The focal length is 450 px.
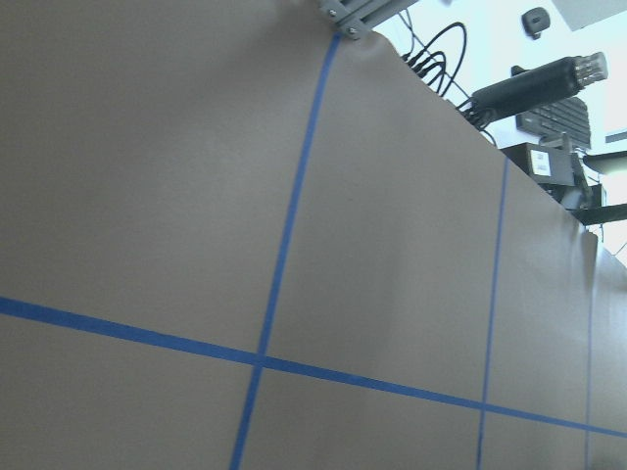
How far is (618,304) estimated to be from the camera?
102.9cm

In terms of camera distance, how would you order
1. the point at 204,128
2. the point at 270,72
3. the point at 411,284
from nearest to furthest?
the point at 204,128 → the point at 270,72 → the point at 411,284

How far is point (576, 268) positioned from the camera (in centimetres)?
93.7

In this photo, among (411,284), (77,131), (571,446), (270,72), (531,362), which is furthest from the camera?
(571,446)

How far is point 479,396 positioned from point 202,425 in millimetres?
469

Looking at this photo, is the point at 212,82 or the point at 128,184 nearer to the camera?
the point at 128,184

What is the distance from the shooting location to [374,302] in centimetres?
55.4

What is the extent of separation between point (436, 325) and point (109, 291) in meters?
0.446

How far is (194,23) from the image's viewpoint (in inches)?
16.48

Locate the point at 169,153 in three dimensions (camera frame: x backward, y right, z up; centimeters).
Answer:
(-39.1, -12.3, 7.2)

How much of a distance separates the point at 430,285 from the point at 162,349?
394 millimetres

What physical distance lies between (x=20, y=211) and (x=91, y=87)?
0.112 m

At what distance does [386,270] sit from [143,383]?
0.323 meters

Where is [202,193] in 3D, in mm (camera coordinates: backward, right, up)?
(-409, -100, 39)

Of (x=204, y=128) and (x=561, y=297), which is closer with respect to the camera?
(x=204, y=128)

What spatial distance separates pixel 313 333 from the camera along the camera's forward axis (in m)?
0.480

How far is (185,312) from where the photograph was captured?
1.253 ft

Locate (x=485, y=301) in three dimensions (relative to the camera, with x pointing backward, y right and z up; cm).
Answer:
(-72.5, 27.4, -10.2)

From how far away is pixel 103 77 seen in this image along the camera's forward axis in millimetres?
359

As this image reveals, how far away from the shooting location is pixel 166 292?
37.3cm

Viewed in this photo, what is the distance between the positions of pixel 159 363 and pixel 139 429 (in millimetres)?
50

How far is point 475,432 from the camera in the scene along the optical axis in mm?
683
